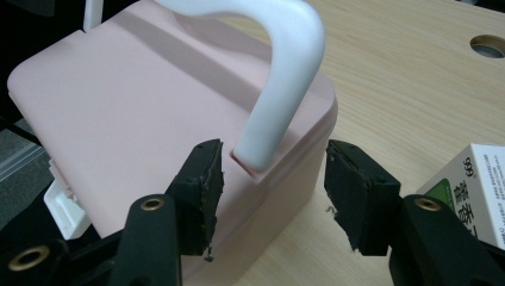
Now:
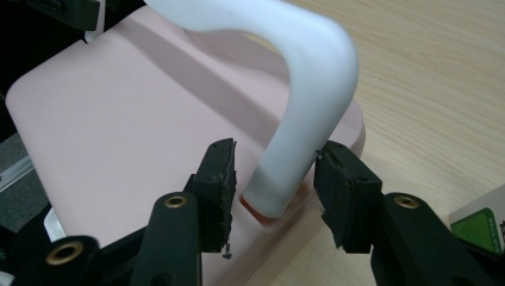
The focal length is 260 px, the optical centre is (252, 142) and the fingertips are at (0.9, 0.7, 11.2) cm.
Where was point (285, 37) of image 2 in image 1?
[268, 17]
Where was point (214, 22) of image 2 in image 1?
[209, 5]
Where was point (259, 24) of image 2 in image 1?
[246, 6]
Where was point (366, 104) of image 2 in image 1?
[343, 97]
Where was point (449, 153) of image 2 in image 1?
[417, 138]
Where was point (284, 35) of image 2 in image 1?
[267, 14]
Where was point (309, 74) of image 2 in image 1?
[287, 47]
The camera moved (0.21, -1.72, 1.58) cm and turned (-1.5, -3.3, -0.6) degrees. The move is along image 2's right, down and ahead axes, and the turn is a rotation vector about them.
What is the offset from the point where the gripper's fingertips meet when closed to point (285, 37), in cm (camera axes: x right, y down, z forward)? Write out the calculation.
Match in image 1: (268, 17)
Lens distortion: small
Without the rotation = (268, 17) rotated by (1.5, 3.3, 0.6) degrees = (285, 8)
Disparity in y = 8 − 37 = -29 px
Pixels from centre = 8 − 142 = -134 px
Depth = (focal length × move down − pixels from centre × move ahead) ÷ disparity = (260 × (-1.72) − (-134) × 1.58) ÷ (-29) = (-447.2 − (-211.72)) ÷ (-29) = -235.48 ÷ (-29) = 8.1 cm
Right of the camera = (x − centre x) × depth ÷ focal length = (285 − 252) × 8.1 ÷ 260 = 1.0 cm
Down from the camera = (y − centre y) × depth ÷ focal length = (37 − 142) × 8.1 ÷ 260 = -3.3 cm
Offset = (right, down, depth) − fingertips = (1.0, -3.3, 8.1) − (0.9, 0.7, 11.2) = (0.1, -4.0, -3.1) cm
Between the fingers? no
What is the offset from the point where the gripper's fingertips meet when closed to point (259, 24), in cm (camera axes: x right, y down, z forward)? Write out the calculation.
Match in image 1: (246, 6)
Lens distortion: small
Without the rotation = (246, 6) rotated by (1.5, 3.3, 0.6) degrees = (262, -3)
Disparity in y = -3 − 24 = -27 px
Pixels from centre = -3 − 142 = -145 px
Depth = (focal length × move down − pixels from centre × move ahead) ÷ disparity = (260 × (-1.72) − (-145) × 1.58) ÷ (-27) = (-447.2 − (-229.1)) ÷ (-27) = -218.1 ÷ (-27) = 8.1 cm
Right of the camera = (x − centre x) × depth ÷ focal length = (259 − 252) × 8.1 ÷ 260 = 0.2 cm
Down from the camera = (y − centre y) × depth ÷ focal length = (24 − 142) × 8.1 ÷ 260 = -3.7 cm
Offset = (right, down, depth) − fingertips = (0.2, -3.7, 8.1) − (0.9, 0.7, 11.2) = (-0.7, -4.4, -3.1) cm
Between the fingers? no
